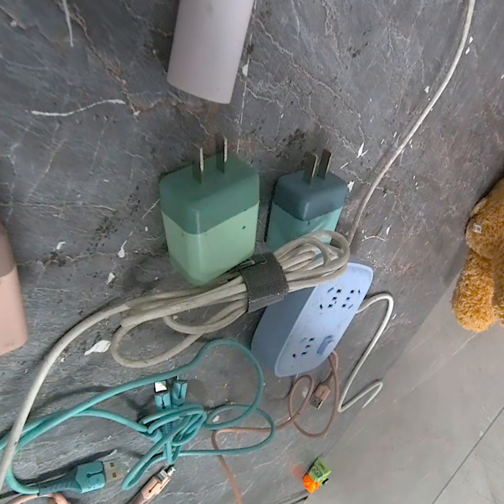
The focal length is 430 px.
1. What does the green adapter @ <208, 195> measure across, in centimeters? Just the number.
4.3
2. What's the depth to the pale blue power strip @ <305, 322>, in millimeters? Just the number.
304
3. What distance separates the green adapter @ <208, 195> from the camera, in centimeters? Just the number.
18.0
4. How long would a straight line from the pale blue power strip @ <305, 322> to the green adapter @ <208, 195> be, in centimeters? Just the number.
14.4
